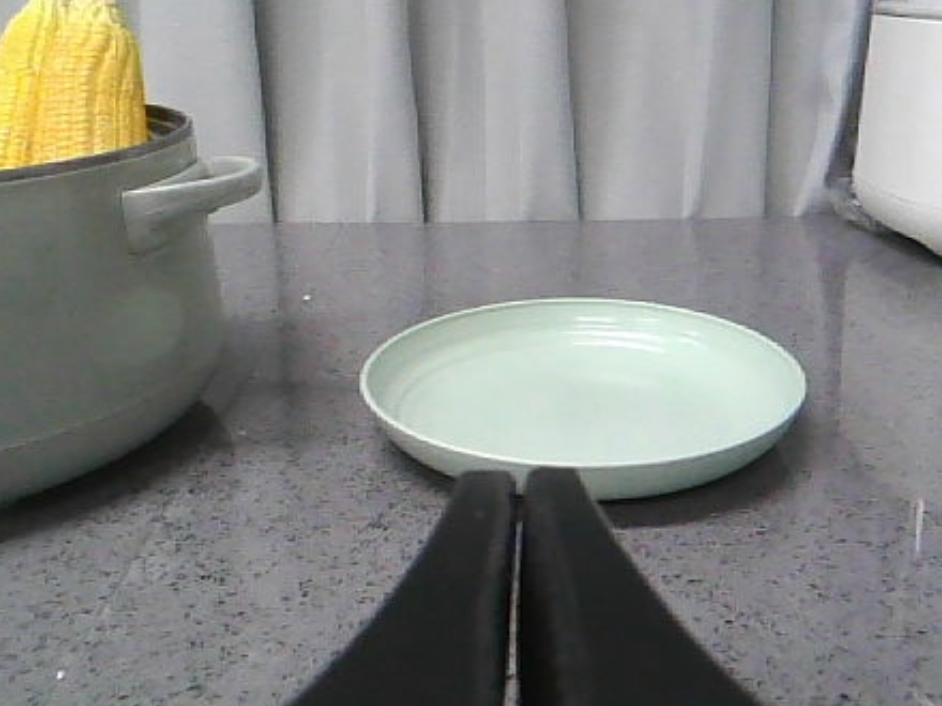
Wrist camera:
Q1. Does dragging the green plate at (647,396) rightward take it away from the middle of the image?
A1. yes

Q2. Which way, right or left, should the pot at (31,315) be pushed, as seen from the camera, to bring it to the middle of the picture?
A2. right

